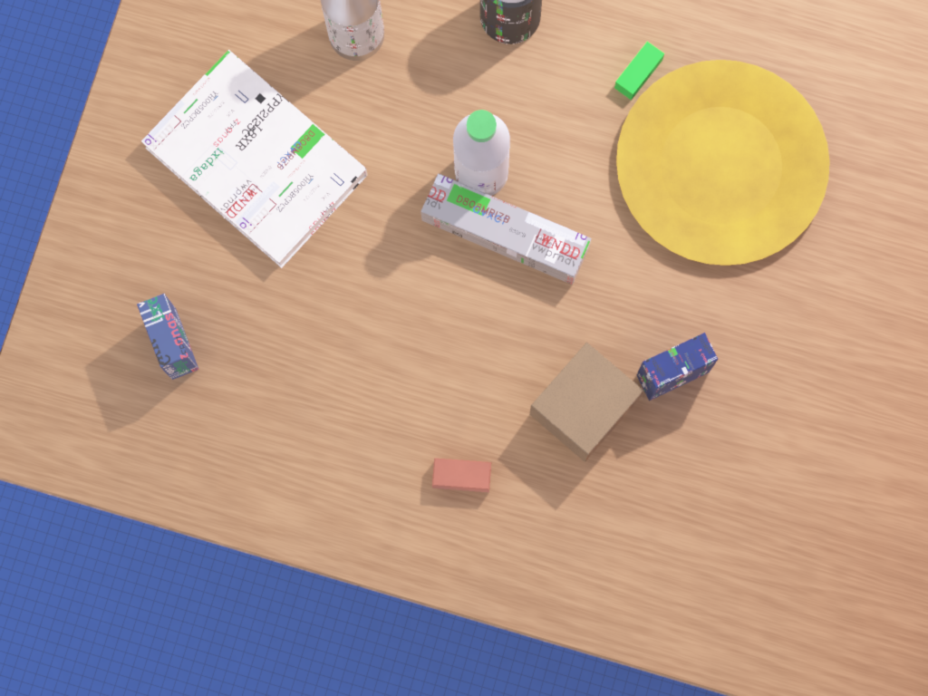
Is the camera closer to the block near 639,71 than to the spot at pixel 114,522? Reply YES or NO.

YES

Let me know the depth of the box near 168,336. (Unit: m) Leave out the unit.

1.97

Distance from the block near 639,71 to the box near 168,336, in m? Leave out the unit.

0.58

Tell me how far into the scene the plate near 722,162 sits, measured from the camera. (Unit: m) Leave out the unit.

2.08

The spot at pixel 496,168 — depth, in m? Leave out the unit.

1.98

